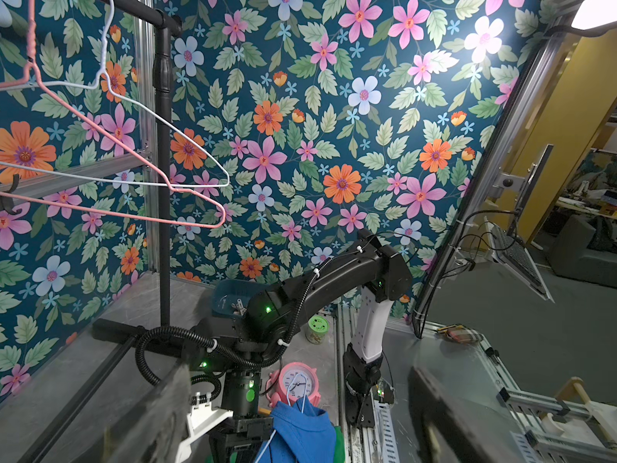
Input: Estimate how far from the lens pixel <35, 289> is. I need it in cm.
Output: Close to 57.1 cm.
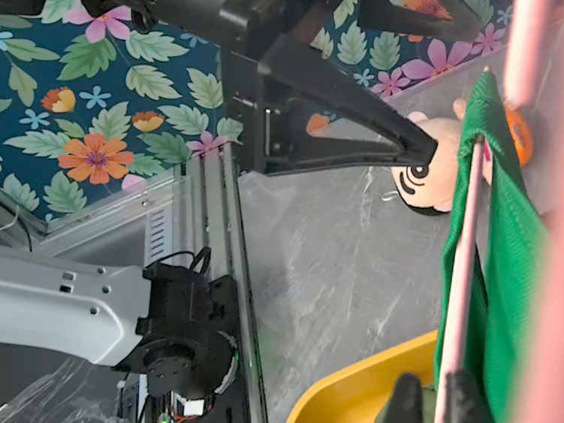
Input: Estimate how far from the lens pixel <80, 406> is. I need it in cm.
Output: Close to 68.8 cm.
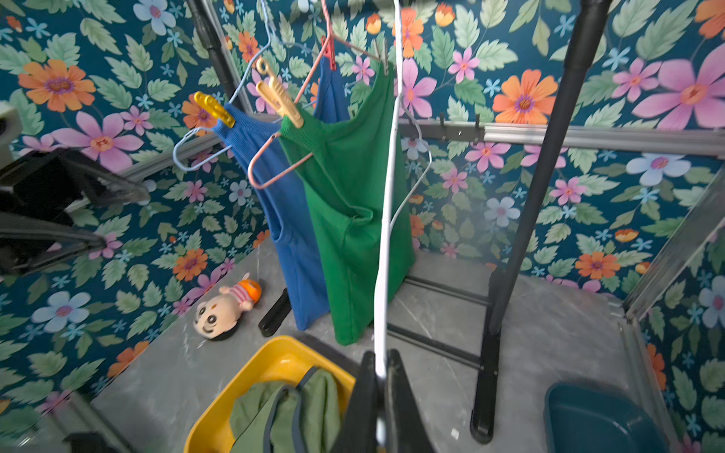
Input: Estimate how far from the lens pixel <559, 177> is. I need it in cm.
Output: Close to 56.7 cm.
